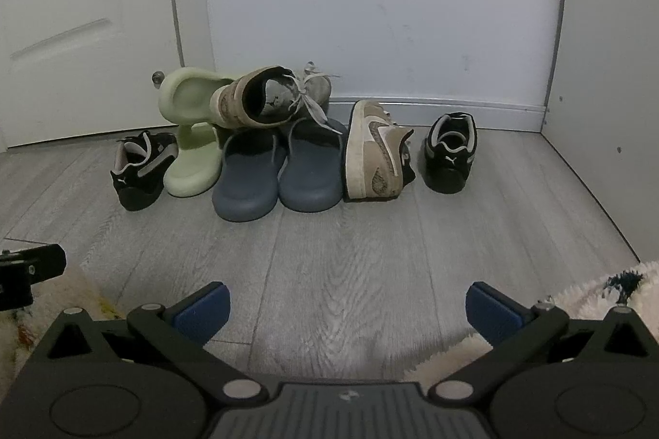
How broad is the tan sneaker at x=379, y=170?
roughly 86 mm
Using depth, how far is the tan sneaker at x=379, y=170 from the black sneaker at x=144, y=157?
roughly 400 mm
